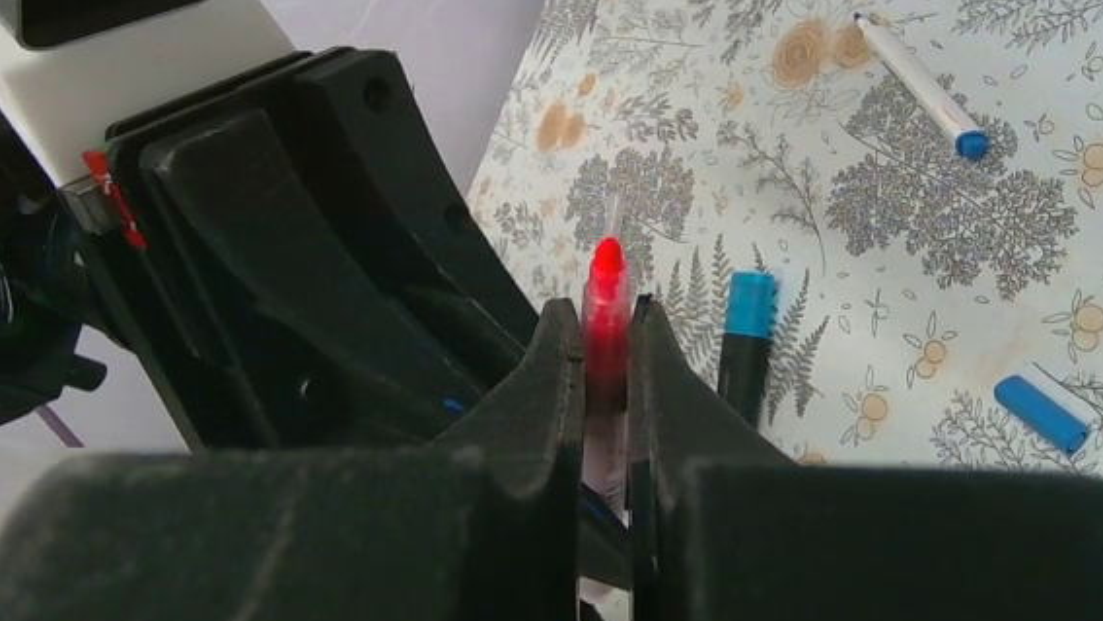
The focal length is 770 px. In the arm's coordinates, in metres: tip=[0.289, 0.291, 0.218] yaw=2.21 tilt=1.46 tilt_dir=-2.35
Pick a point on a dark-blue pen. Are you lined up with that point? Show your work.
Dark-blue pen: pixel (749, 302)
Where the gripper would land if it went straight down: (1100, 454)
Error right in the picture ≈ -0.134 m
Error up in the picture ≈ 0.096 m
Picture right, in the arm's axes = (cos(yaw), sin(yaw)) = (cos(2.21), sin(2.21)) = (-0.597, 0.803)
Picture up, in the arm's axes = (-sin(yaw), cos(yaw)) = (-0.803, -0.597)
Move = error right × picture right + error up × picture up = -0.134 × (-0.597, 0.803) + 0.096 × (-0.803, -0.597) = (0.003, -0.165) m
Goal = tip + move = (0.289, 0.291) + (0.003, -0.165) = (0.292, 0.126) m
Length of the move = √(0.003² + (-0.165)²) = 0.165 m
Lined up (within 0.02 m)? 0.165 ≥ 0.02, so no
